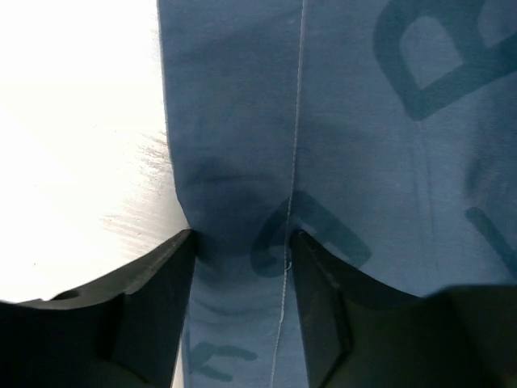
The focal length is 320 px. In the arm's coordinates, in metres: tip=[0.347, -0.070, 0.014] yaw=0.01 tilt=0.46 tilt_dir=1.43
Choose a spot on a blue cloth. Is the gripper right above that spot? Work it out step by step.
Blue cloth: at (393, 119)
Where the gripper would land: (243, 235)
Gap right in the picture ~ 0.062 m
Gap up in the picture ~ 0.054 m
Picture right, in the arm's axes = (cos(yaw), sin(yaw)) = (cos(0.01), sin(0.01)) = (1.000, 0.010)
Picture up, in the arm's axes = (-sin(yaw), cos(yaw)) = (-0.010, 1.000)
Move = gap right * picture right + gap up * picture up = 0.062 * (1.000, 0.010) + 0.054 * (-0.010, 1.000) = (0.061, 0.055) m
Target = tip + move = (0.347, -0.070) + (0.061, 0.055) = (0.408, -0.015) m
Distance to move = sqrt(0.061**2 + 0.055**2) = 0.082 m
Lined up (within 0.02 m)? 0.082 >= 0.02, so no
